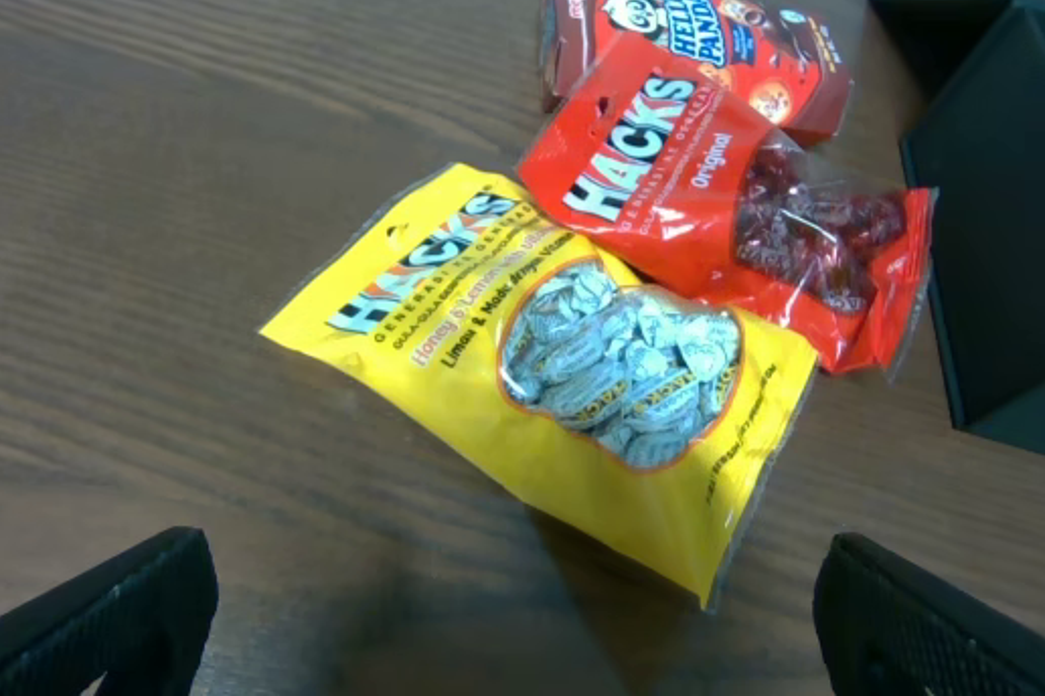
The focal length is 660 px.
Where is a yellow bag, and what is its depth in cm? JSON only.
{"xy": [612, 393], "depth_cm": 18.8}
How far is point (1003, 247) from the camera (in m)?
0.25
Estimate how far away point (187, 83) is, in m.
0.29
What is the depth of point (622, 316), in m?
0.20
